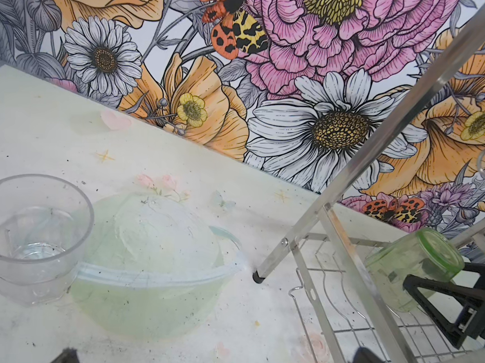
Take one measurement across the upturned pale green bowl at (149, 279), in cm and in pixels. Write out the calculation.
Real size ≈ 18.8 cm
Opposite edges: (134, 338), (172, 200)
Size in pixels = √((172 − 134)² + (338 − 200)²) = 143 px
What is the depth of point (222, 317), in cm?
32.8
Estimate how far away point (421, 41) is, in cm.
43.4
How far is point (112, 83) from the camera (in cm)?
50.5
